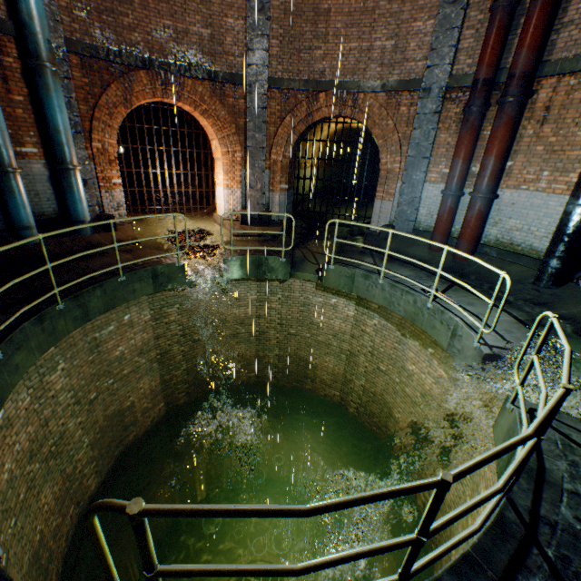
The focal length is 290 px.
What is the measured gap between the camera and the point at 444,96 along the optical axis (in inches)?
324

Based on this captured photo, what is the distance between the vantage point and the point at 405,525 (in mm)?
7805

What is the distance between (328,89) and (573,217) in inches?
300

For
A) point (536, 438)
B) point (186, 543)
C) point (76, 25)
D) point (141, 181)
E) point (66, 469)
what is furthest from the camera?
point (141, 181)

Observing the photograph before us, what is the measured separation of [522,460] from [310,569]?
172cm

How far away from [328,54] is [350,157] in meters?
14.3

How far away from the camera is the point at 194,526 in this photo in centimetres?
1138

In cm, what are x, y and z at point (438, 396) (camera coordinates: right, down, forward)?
(335, 238, 655)

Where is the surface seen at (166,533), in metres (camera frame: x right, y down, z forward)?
(-4.63, 9.07, 10.85)

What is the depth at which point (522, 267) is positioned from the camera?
24.3ft

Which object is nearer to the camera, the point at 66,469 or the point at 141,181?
the point at 66,469

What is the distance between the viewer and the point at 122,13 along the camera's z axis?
7691 mm

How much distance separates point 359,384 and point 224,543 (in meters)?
8.61

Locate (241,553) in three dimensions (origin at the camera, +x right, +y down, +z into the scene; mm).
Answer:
(-1860, 10065, 11125)

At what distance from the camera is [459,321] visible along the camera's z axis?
18.0ft

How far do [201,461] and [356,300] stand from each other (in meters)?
8.71

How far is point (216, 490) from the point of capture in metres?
12.3

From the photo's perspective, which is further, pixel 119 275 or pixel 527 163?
pixel 527 163

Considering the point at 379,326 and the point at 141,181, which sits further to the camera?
the point at 141,181

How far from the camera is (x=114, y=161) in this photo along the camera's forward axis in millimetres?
8750

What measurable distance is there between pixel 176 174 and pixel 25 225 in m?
18.1

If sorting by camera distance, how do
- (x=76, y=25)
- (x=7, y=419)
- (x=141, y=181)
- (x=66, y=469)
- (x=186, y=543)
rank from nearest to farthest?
(x=7, y=419) → (x=66, y=469) → (x=76, y=25) → (x=186, y=543) → (x=141, y=181)

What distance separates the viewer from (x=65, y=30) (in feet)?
23.3
